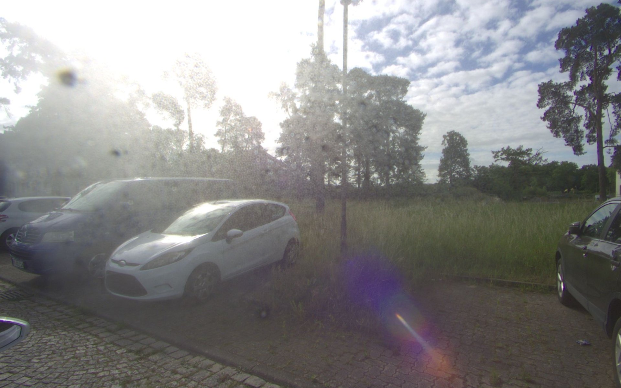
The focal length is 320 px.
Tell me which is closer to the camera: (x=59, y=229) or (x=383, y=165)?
(x=59, y=229)

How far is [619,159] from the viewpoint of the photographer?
32.2 m

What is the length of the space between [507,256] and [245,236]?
5.23 m

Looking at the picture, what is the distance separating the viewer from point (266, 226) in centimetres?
610

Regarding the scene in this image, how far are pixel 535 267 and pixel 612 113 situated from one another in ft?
135

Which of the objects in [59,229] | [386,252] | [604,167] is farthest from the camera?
[604,167]

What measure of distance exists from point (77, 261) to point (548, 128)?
156ft

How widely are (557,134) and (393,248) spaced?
142ft

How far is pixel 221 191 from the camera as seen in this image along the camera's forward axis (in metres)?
8.38

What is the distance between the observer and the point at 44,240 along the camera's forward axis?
5.38 m

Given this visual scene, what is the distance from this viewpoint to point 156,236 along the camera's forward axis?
5.09 meters

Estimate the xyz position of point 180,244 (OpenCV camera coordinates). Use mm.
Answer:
(-1891, 625, 4623)

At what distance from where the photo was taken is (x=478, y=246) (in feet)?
23.1

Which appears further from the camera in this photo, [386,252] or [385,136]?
[385,136]

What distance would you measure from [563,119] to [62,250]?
160 feet

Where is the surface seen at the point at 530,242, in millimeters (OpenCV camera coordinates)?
(4329, 801, 6259)

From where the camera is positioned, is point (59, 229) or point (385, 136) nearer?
point (59, 229)

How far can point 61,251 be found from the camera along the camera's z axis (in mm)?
5316

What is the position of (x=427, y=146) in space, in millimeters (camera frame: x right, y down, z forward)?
(16767, -7353, 45522)

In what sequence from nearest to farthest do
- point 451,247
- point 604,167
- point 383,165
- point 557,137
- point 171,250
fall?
point 171,250 < point 451,247 < point 604,167 < point 557,137 < point 383,165

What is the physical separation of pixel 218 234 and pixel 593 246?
4815mm

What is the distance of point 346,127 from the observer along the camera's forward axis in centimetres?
553

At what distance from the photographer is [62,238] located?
5.52 meters
